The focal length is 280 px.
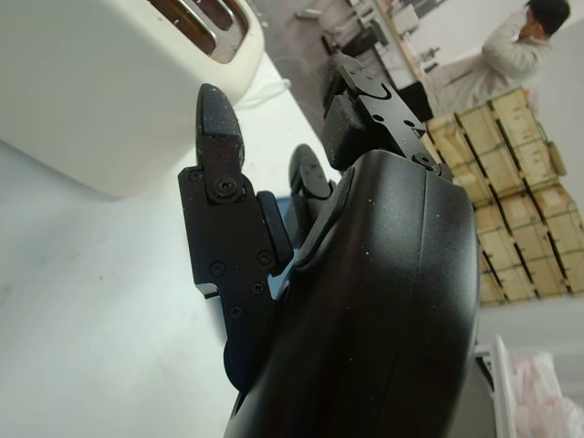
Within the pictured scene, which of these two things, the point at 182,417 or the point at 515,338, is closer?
the point at 182,417

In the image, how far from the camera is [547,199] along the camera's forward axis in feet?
8.145

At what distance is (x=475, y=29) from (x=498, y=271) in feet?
8.320

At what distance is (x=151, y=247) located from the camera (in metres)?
0.248

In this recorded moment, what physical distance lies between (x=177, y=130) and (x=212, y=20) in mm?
74

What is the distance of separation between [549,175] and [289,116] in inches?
122.26

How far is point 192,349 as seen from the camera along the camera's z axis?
9.58 inches

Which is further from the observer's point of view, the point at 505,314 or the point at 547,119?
the point at 505,314

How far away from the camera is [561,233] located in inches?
96.05

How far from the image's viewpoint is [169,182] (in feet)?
0.940

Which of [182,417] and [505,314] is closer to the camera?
[182,417]

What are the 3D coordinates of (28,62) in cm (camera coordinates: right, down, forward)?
(-13.4, -8.0, 14.0)

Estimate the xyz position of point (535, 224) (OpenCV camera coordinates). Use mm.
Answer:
(2369, 90, 2563)

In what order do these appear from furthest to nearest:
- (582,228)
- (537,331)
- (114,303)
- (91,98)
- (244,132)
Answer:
(537,331), (582,228), (244,132), (114,303), (91,98)

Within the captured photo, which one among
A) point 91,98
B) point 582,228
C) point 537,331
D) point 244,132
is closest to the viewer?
point 91,98

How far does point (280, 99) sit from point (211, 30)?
420 millimetres

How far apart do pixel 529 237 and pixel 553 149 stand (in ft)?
2.756

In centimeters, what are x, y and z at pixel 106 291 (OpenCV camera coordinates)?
(-13.6, 5.8, 20.9)

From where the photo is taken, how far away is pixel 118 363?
0.199 m

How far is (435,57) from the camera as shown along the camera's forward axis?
9.869ft

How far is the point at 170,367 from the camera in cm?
22.5

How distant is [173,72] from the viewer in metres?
0.142

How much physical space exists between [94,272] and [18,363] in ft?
0.225
